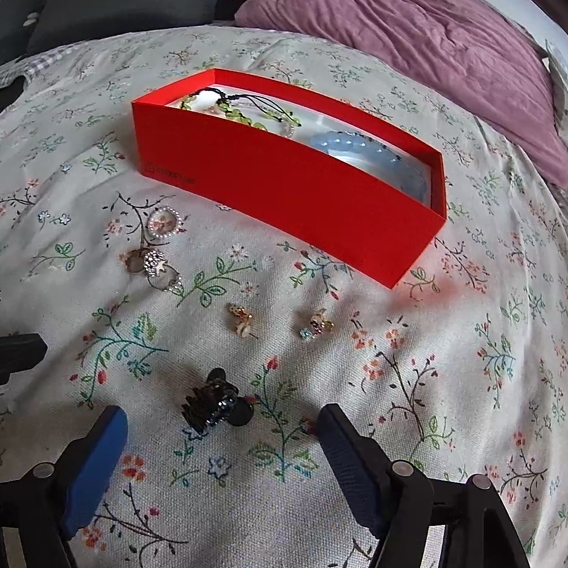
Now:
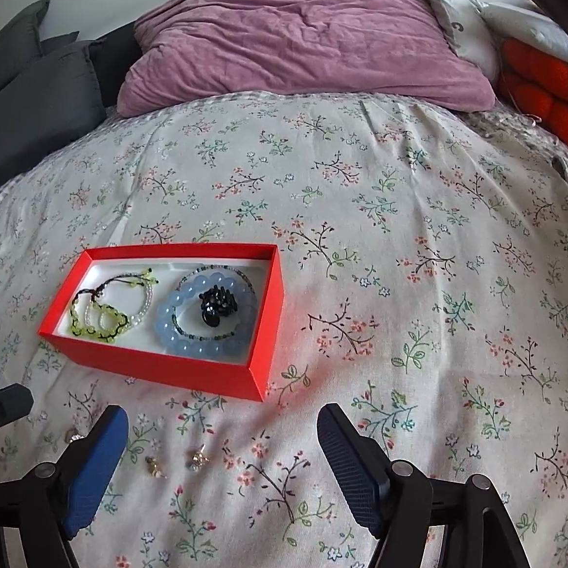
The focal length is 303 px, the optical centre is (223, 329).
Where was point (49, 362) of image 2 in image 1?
[101, 163]
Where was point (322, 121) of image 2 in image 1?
[445, 109]
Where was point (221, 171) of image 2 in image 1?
[351, 93]
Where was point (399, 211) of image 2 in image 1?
[500, 206]
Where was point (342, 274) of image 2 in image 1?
[458, 221]
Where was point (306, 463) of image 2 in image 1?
[434, 372]
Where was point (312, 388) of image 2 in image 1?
[443, 295]
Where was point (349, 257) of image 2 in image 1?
[463, 213]
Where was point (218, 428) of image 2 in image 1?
[344, 295]
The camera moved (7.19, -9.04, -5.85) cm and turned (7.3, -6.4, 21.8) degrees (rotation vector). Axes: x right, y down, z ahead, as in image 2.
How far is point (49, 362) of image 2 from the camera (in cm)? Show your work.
Match in image 1: (101, 163)
Lens distortion: too large to triangulate
Estimated depth ≈ 26.1 cm
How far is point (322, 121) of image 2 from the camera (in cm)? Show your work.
Match in image 1: (445, 109)
Lens distortion: too large to triangulate
Estimated depth ≈ 30.9 cm
